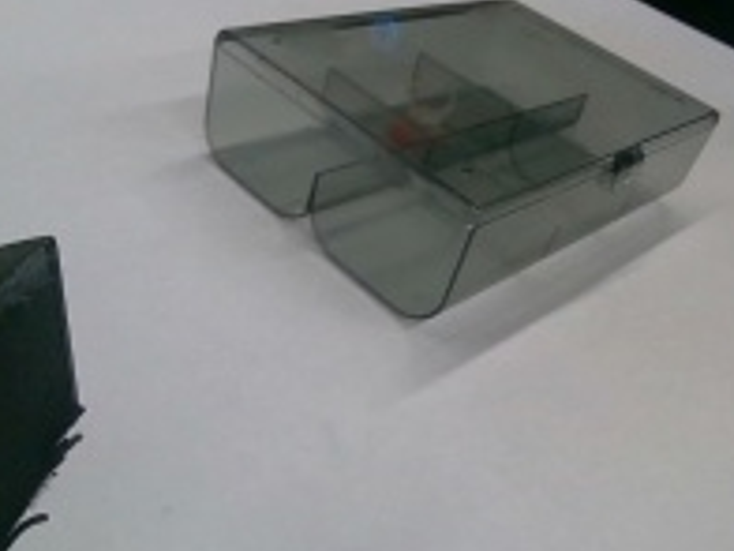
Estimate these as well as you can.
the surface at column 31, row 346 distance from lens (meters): 0.081
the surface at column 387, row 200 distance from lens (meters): 0.251
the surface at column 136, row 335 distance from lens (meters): 0.231
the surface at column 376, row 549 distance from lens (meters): 0.196
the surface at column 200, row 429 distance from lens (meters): 0.211
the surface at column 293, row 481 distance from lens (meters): 0.206
